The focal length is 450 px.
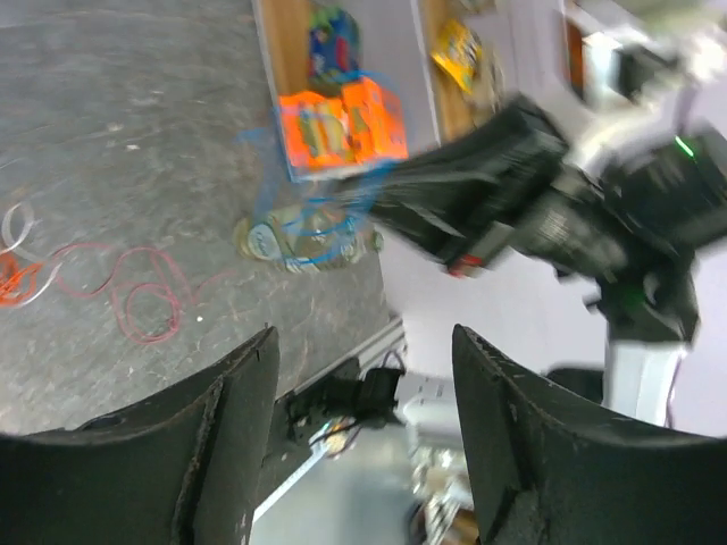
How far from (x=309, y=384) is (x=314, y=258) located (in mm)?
235

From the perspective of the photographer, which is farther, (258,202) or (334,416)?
(334,416)

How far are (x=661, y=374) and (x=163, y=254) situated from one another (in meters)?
0.501

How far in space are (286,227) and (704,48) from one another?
1.395 ft

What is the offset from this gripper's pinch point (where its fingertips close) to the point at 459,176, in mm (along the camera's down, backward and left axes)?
(-74, -99, -52)

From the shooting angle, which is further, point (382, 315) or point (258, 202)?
point (382, 315)

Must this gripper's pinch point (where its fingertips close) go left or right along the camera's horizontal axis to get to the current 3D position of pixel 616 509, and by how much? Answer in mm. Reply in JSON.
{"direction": "right", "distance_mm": 33}

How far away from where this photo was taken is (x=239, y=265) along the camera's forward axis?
0.590 metres

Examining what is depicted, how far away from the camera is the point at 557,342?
0.850 metres

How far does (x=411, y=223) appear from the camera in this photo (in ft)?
0.911

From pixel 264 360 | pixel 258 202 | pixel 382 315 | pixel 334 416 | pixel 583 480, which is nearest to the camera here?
pixel 583 480

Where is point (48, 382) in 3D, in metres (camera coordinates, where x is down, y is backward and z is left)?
(0.095, -0.386, 0.283)

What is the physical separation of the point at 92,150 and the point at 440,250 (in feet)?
1.199

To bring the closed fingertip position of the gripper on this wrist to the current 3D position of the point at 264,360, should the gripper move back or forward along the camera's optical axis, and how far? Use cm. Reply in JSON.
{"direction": "back", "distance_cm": 2.6}

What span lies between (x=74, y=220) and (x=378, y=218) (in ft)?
1.043

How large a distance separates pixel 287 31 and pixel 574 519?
30.24 inches

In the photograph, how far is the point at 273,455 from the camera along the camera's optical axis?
2.014ft

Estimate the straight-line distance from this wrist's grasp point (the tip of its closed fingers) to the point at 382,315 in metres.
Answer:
0.777

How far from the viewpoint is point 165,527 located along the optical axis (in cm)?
6.8

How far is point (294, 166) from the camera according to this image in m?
0.682

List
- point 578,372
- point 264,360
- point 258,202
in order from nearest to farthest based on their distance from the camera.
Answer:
point 264,360, point 578,372, point 258,202

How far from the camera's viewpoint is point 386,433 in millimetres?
905

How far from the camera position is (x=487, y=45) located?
0.647 meters

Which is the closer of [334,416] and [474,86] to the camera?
[474,86]

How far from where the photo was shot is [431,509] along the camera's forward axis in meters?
1.034

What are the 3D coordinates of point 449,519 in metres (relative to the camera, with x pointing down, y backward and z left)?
(0.627, -1.126, -0.200)

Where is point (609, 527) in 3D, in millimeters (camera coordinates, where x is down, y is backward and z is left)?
(33, -57, -31)
